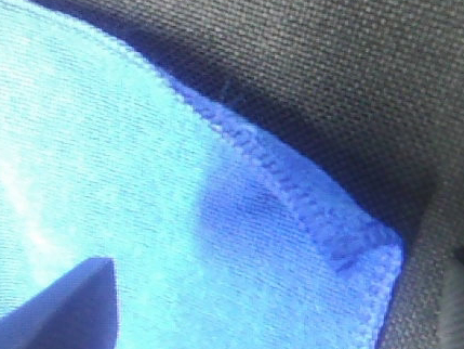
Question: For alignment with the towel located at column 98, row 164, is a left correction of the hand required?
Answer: yep

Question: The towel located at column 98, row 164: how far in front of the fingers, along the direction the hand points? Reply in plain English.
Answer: In the pointing direction, the distance still to close between the jaws and the towel located at column 98, row 164 is 29 millimeters.

